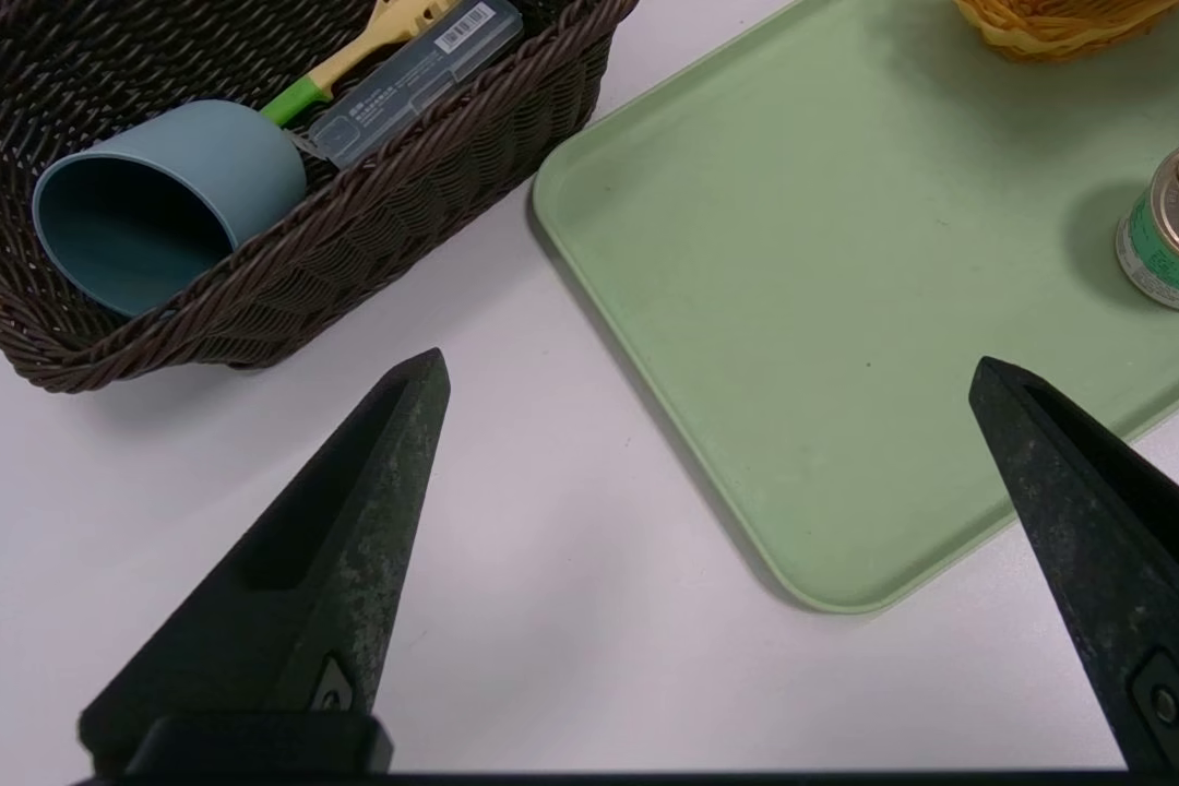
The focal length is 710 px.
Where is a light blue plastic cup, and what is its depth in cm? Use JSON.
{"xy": [152, 203], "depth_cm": 31.9}
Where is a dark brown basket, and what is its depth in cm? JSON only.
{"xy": [73, 69], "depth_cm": 33.3}
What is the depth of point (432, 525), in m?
0.326
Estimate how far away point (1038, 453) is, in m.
0.103
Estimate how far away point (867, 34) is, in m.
0.369
